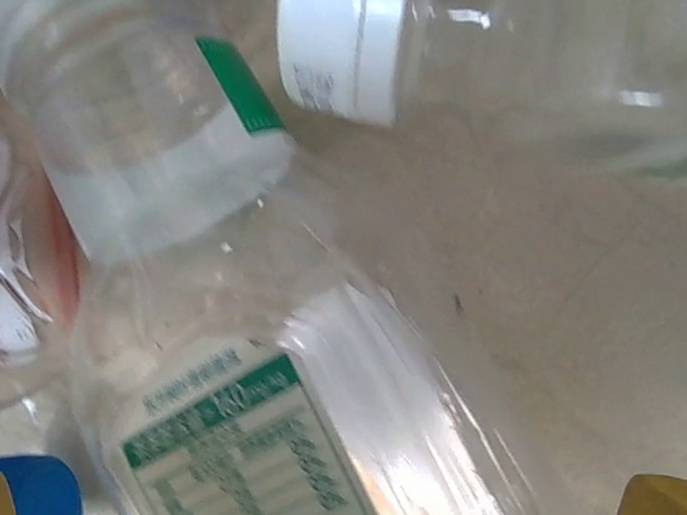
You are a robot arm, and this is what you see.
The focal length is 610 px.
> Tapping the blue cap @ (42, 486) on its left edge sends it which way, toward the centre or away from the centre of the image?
toward the centre
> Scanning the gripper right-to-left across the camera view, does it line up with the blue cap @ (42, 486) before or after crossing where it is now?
after
